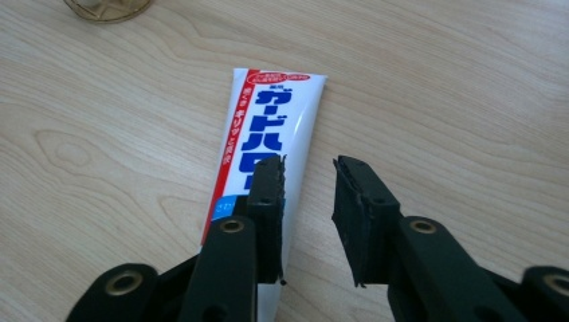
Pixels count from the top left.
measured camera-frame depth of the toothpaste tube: 15.5 cm.
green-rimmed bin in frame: No.
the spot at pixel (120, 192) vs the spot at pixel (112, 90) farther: The spot at pixel (112, 90).
